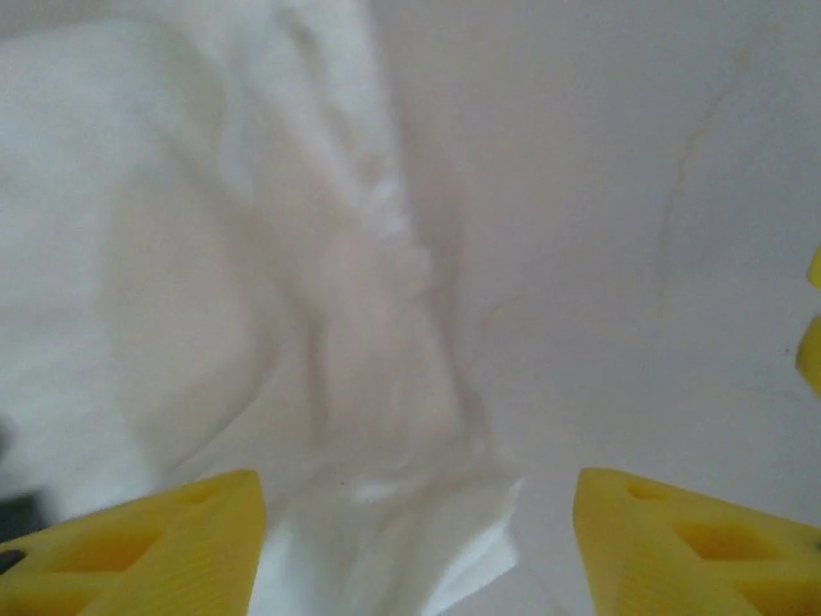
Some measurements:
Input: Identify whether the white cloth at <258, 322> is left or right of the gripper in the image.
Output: left
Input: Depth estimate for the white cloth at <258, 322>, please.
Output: 18.1 centimetres
